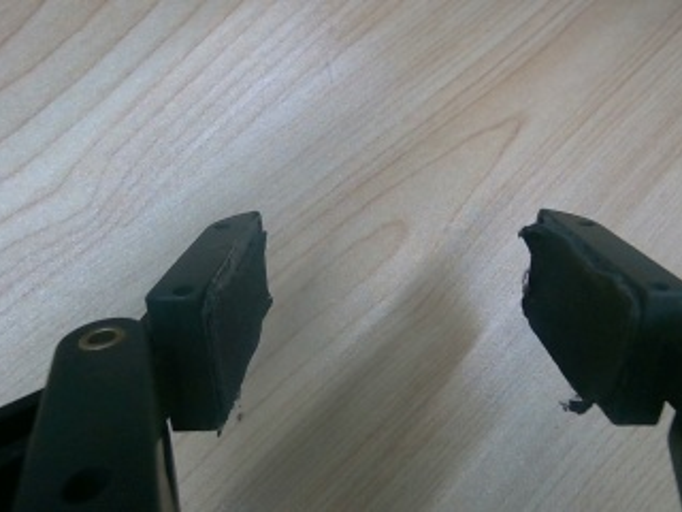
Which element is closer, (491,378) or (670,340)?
(670,340)

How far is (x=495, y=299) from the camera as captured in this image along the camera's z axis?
0.122 meters

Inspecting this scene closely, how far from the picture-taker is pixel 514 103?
0.135m

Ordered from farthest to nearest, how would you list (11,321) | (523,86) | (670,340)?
(523,86) → (11,321) → (670,340)

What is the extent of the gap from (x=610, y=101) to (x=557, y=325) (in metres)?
0.088

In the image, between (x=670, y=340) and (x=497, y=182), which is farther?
(x=497, y=182)

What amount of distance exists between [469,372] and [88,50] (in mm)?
134

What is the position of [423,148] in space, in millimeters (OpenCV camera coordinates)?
(23, -30, 129)

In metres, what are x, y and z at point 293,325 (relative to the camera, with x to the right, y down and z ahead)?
(-0.012, 0.017, 0.117)

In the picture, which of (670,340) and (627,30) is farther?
(627,30)

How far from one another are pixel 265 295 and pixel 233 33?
7.6cm

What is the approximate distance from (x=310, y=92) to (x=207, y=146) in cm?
3.2

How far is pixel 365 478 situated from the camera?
4.36 inches

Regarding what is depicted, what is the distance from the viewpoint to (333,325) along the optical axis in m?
0.118

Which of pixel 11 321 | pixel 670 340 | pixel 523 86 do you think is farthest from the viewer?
pixel 523 86

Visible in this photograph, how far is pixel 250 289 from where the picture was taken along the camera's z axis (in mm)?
91

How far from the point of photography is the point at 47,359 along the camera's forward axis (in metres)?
0.112

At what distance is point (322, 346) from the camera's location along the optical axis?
4.58 inches

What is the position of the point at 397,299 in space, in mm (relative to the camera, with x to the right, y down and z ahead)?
(15, 11, 120)

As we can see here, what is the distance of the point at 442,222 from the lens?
125 millimetres

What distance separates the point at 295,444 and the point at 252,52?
4.17 inches

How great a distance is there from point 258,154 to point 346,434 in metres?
0.076

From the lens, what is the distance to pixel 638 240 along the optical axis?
12.9cm
